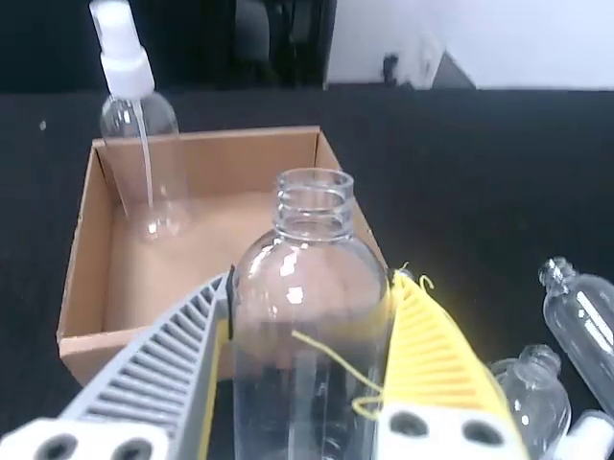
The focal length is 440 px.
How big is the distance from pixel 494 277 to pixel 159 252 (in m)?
0.241

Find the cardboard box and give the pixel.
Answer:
(206, 137)

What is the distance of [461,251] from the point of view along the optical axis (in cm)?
33.2

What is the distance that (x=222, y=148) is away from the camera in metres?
0.339

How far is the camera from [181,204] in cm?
31.8

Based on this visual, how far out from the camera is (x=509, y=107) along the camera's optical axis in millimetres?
516

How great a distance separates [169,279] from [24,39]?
0.463 meters

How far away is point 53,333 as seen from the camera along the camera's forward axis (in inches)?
10.45

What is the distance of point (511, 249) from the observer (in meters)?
0.336

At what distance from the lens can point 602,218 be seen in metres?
0.370

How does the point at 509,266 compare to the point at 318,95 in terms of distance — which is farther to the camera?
the point at 318,95

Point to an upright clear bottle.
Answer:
(312, 205)

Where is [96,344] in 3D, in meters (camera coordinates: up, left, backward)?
(-0.057, 0.094, -0.207)

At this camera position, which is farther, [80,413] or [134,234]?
[134,234]

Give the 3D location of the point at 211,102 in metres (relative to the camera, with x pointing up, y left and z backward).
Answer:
(0.139, 0.096, -0.496)

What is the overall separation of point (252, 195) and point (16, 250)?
177mm

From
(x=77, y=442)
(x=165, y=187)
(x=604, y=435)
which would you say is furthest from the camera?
(x=165, y=187)

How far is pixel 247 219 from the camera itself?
34.4cm

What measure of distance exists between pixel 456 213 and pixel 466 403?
30.3 centimetres
